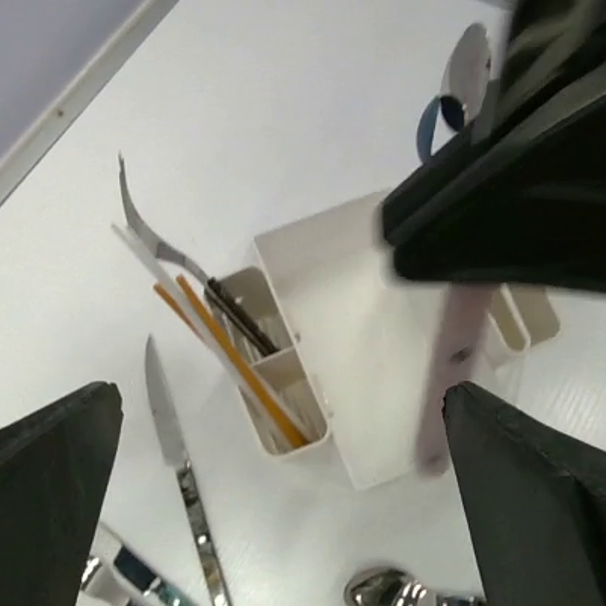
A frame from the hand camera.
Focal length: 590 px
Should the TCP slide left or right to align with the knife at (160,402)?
left

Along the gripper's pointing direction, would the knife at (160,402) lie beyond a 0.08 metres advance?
Yes

